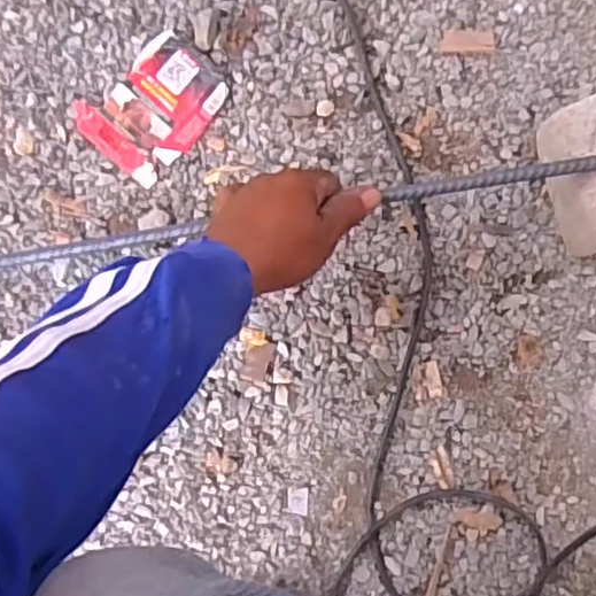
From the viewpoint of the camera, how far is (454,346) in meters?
0.56

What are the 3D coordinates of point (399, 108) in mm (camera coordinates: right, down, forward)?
(83, -156, 574)

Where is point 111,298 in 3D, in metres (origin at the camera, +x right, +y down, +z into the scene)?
(-0.088, 0.000, 0.349)

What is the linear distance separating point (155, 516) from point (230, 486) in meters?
0.06

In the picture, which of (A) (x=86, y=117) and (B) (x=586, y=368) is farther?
(A) (x=86, y=117)

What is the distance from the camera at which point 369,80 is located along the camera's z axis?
57.6 centimetres

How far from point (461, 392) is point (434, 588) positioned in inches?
6.00

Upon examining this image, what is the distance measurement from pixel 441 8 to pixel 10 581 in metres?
0.51

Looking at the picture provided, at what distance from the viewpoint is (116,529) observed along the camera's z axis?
58.4 cm

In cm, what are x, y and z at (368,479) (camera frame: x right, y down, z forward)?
(5.6, 14.4, 56.2)

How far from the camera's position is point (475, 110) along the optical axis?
0.57 metres

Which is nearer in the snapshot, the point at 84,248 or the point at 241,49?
the point at 84,248

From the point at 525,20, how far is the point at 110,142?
0.35 meters

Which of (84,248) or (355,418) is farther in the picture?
(355,418)

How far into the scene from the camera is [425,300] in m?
0.56

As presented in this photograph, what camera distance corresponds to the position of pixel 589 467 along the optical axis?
0.54 metres

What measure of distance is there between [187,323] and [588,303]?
341 mm

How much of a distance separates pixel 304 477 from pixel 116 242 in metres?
0.23

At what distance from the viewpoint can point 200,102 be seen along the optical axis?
1.932 ft

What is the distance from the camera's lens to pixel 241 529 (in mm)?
575

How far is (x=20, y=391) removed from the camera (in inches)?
10.74
